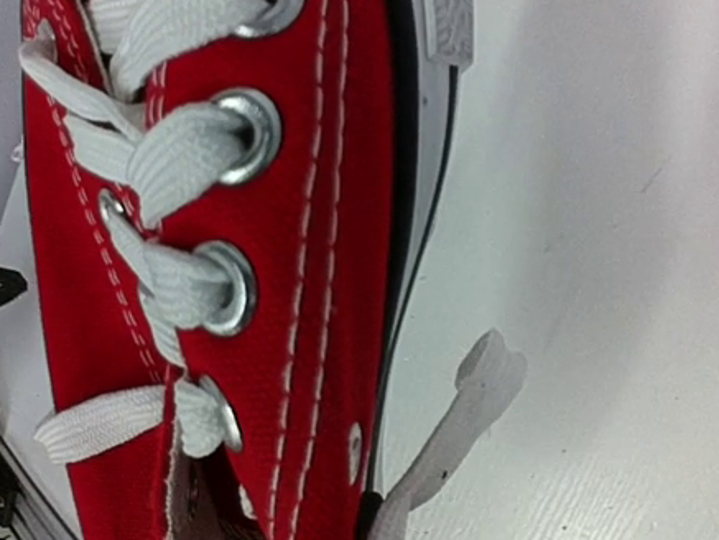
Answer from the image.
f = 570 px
Input: Does this frame include the shoe? Return JSON.
Output: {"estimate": true}
Input: What depth does the camera see point x=269, y=287 at (inches)? Return JSON.
Output: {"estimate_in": 2.7}
